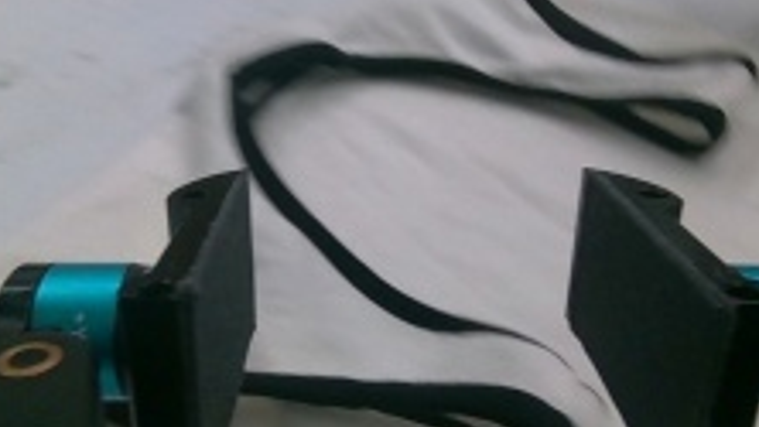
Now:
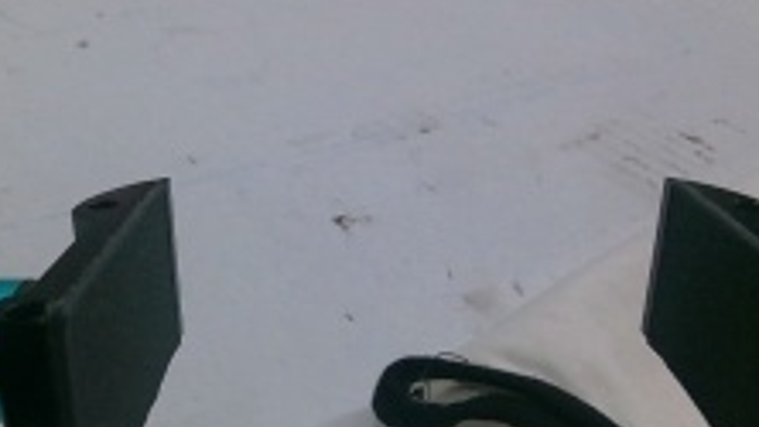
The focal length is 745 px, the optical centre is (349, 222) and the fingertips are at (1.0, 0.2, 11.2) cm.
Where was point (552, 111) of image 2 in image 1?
[168, 27]
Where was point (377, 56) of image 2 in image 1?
out of view
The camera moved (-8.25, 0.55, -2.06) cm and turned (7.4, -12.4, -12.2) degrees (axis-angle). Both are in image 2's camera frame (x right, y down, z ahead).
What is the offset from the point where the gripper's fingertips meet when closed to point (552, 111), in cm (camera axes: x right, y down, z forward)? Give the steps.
Same point in image 1: (168, 27)
Lens distortion: small
Without the rotation = (168, 27) rotated by (-7.4, 12.4, 12.2) degrees = (367, 115)
Disparity in x = 367 − 552 = -185 px
Pixels from centre = 367 − 349 = 18 px
Depth = (focal length × move right − pixels from centre × move ahead) ÷ disparity = (745 × (-8.25) − 18 × (-2.06)) ÷ (-185) = (-6146.25 − (-37.08)) ÷ (-185) = -6109.17 ÷ (-185) = 33.0 cm
Right of the camera = (x − centre x) × depth ÷ focal length = (552 − 349) × 33.0 ÷ 745 = 9.0 cm
Down from the camera = (y − centre y) × depth ÷ focal length = (111 − 222) × 33.0 ÷ 745 = -4.9 cm
From the fingertips = (right, down, depth) − fingertips = (9.0, -4.9, 33.0) − (1.0, 0.2, 11.2) = (8.0, -5.1, 21.8) cm
Is that point where the fingertips would close? no
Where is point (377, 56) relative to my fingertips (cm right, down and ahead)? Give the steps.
Same point in image 1: out of view, so can't triangulate
Depth by eye ≈ 35.0 cm
Right of the camera = (x − centre x) × depth ÷ focal length = (377 − 349) × 35.0 ÷ 745 = 1.3 cm
Down from the camera = (y − centre y) × depth ÷ focal length = (56 − 222) × 35.0 ÷ 745 = -7.8 cm
From the fingertips = (right, down, depth) − fingertips = (1.3, -7.8, 35.0) − (1.0, 0.2, 11.2) = (0.3, -8.0, 23.8) cm
Is that point where the fingertips would close? no
